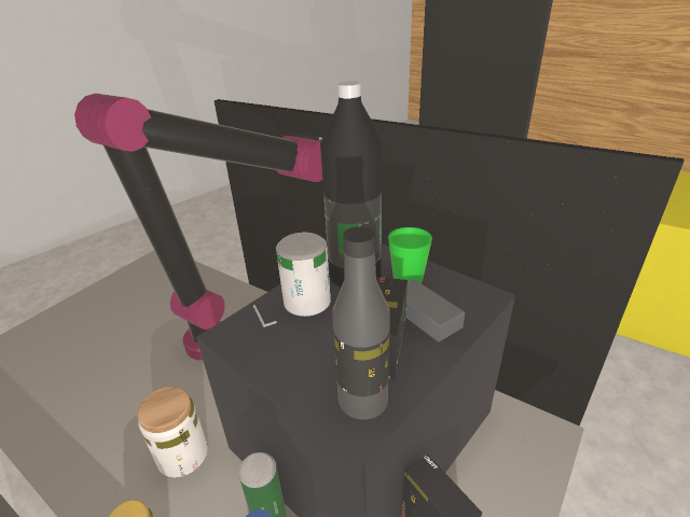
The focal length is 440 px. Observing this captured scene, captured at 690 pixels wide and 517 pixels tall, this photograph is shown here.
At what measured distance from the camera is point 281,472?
64.9 centimetres

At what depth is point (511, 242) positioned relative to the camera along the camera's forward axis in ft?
3.586

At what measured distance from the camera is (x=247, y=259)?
175.8 centimetres

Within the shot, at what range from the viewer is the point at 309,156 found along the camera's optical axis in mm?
835

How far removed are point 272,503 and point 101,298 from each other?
0.819 m

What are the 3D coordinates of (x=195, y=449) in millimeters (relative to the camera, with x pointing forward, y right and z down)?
(735, -253, 322)

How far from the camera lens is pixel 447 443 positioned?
2.278ft

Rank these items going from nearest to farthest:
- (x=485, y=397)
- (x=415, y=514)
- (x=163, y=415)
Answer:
1. (x=415, y=514)
2. (x=163, y=415)
3. (x=485, y=397)

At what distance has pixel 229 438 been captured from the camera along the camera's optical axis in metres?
0.763

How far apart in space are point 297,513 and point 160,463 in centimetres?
24.2

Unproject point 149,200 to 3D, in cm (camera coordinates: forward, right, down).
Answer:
(74.7, -33.8, -10.0)

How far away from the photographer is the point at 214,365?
64.4cm

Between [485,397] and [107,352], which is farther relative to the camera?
[107,352]

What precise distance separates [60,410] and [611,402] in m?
1.707

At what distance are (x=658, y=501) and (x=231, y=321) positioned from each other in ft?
4.599

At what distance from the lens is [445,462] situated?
0.725 metres

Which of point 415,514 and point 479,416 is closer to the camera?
point 415,514
